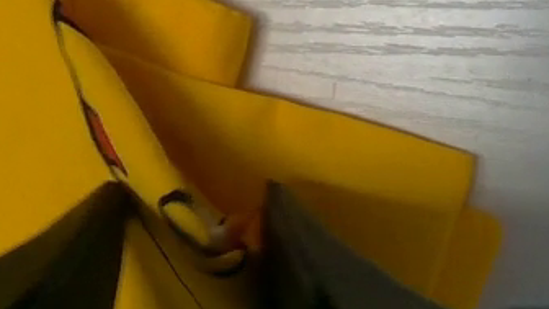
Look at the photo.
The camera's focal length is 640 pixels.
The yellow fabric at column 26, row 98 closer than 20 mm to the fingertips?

No.

